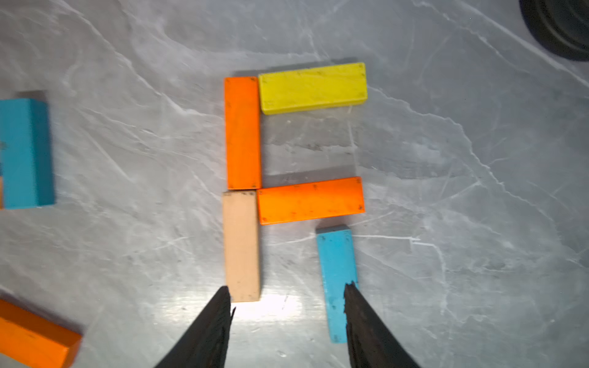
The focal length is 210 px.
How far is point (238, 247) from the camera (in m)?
0.179
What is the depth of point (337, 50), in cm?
19.1
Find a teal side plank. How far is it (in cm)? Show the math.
Position in the image: (334, 261)
Opposite edges: (322, 284), (357, 279)
Size in pixels = √((357 - 322)² + (284 - 279)²) = 35 px
Physical size ≈ 3.0 cm
Depth = focal length × physical size / size in pixels = 210 × 3.0 / 35 = 18.0 cm
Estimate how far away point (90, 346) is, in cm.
19.7
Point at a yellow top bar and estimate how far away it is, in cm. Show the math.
Position in the image: (312, 87)
Opposite edges: (259, 94), (366, 82)
Size in pixels = √((366 - 259)² + (94 - 82)²) = 108 px
Physical size ≈ 9.1 cm
Depth = focal length × physical size / size in pixels = 210 × 9.1 / 108 = 17.7 cm
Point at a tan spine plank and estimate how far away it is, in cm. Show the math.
Position in the image: (241, 245)
Opposite edges: (239, 191), (244, 301)
Size in pixels = √((244 - 239)² + (301 - 191)²) = 110 px
Physical size ≈ 8.9 cm
Depth = focal length × physical size / size in pixels = 210 × 8.9 / 110 = 17.0 cm
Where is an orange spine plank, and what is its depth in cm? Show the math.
Position in the image: (242, 133)
Opposite edges: (225, 133), (260, 133)
Size in pixels = 260 - 225 = 35 px
Physical size ≈ 3.0 cm
Depth = focal length × physical size / size in pixels = 210 × 3.0 / 35 = 18.0 cm
